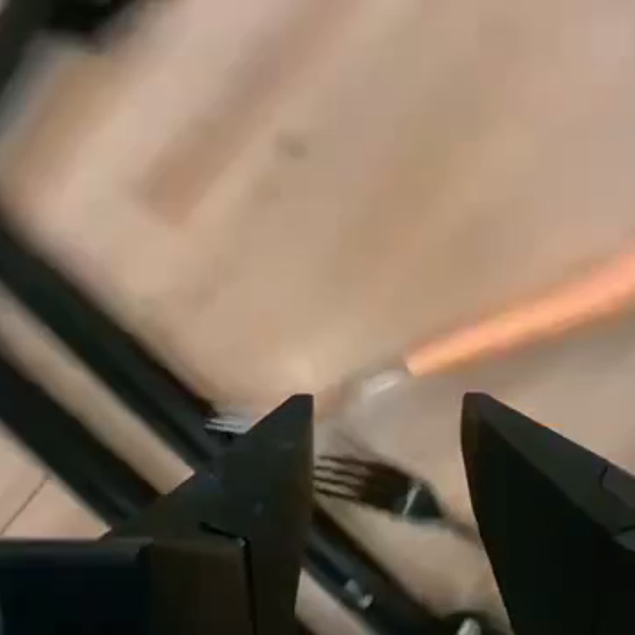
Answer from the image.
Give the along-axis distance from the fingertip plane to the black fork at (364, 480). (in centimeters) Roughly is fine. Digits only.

13

